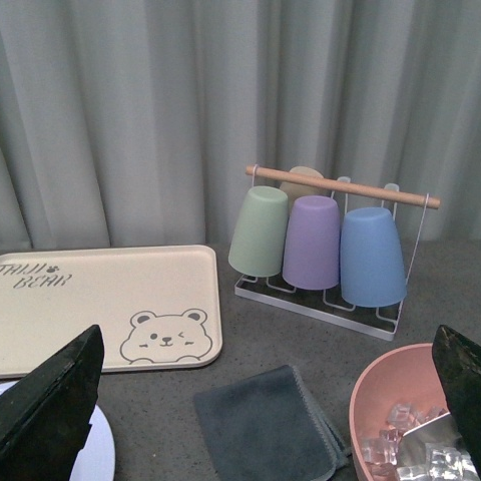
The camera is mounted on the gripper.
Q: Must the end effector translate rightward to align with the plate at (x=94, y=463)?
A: no
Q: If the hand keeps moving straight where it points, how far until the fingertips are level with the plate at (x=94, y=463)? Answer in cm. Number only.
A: 13.6
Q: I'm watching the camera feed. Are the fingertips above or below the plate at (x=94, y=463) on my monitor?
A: above
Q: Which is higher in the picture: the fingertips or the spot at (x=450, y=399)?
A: the fingertips
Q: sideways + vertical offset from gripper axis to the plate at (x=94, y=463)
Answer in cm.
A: 12.9 to the left and 28.2 down
